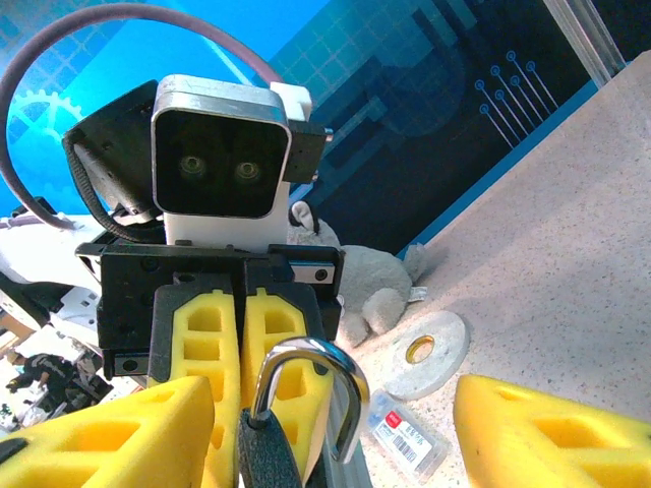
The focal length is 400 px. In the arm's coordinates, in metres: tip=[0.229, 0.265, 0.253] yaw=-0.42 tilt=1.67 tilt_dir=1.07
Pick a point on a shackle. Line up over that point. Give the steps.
Shackle: at (315, 356)
Going straight down, the gripper lands at: (332, 395)
Gap right in the image ≈ 0.005 m (measured in the arm's xy plane; from this camera angle, the point appears left of the landing spot)
Gap up in the image ≈ -0.002 m
Image right, in the arm's axes = (cos(yaw), sin(yaw)) = (cos(-0.42), sin(-0.42)) = (0.913, -0.408)
Image up, in the arm's axes = (-sin(yaw), cos(yaw)) = (0.408, 0.913)
Move = gap right × image right + gap up × image up = 0.005 × (0.913, -0.408) + (-0.002) × (0.408, 0.913) = (0.004, -0.004) m
Target = tip + move = (0.229, 0.265) + (0.004, -0.004) = (0.233, 0.261) m
Distance to move = √(0.004² + (-0.004)²) = 0.006 m
Lined up before the move (within 0.02 m)? 0.006 < 0.02, so yes
